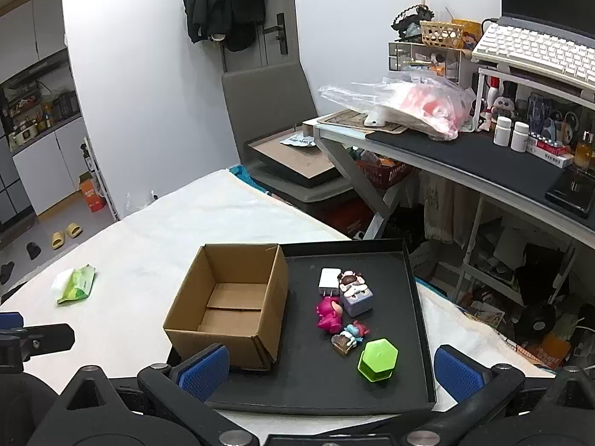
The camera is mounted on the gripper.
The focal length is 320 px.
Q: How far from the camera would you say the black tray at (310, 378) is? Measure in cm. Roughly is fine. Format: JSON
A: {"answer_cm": 45}
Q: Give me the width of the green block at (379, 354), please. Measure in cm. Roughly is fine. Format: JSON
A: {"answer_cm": 5}
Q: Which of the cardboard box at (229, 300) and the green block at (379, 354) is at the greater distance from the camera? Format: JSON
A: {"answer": "cardboard box"}
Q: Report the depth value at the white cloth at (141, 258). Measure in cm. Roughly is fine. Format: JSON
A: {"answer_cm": 69}
